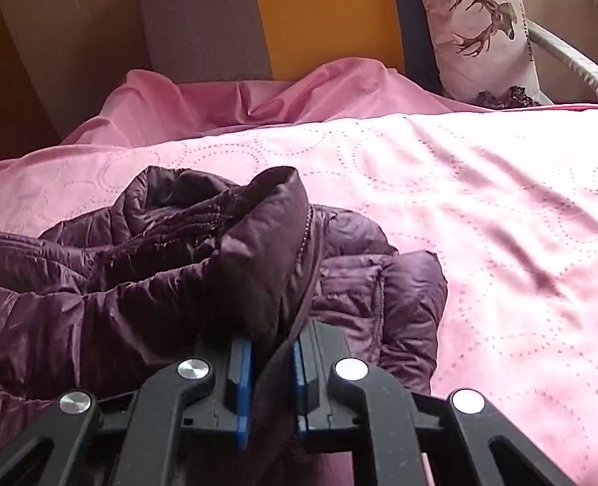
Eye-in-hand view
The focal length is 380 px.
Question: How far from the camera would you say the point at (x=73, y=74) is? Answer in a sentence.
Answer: I'd say 51.8 in.

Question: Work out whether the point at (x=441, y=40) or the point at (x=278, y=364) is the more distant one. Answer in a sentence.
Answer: The point at (x=441, y=40) is deeper.

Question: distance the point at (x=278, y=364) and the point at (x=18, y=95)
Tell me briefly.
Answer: Close to 73.1 in.

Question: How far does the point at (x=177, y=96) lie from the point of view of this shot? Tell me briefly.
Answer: Around 39.2 in.

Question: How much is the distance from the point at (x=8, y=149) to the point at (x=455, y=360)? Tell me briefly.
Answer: approx 69.5 in

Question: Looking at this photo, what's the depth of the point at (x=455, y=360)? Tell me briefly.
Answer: 10.3 in from the camera.

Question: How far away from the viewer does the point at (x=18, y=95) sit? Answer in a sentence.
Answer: Its depth is about 50.5 in.

